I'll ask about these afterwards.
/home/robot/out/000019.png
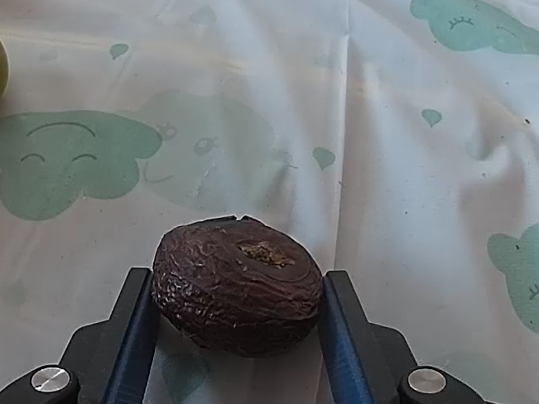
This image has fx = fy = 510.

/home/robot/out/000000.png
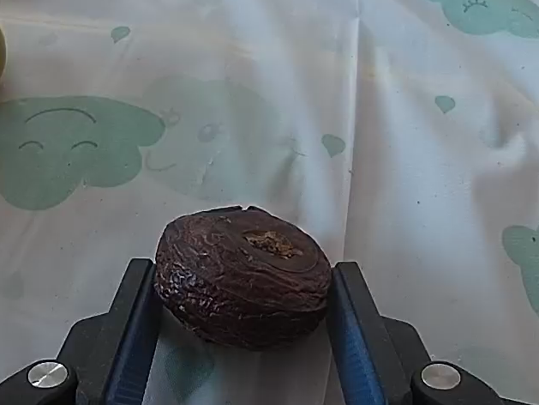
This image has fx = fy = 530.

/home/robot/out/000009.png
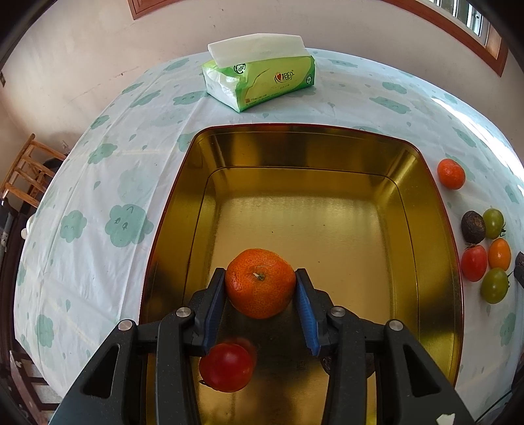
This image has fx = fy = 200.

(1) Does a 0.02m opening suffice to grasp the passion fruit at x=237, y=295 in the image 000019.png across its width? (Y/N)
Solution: N
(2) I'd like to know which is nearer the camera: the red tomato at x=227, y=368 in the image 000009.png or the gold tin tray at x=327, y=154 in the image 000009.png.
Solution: the red tomato
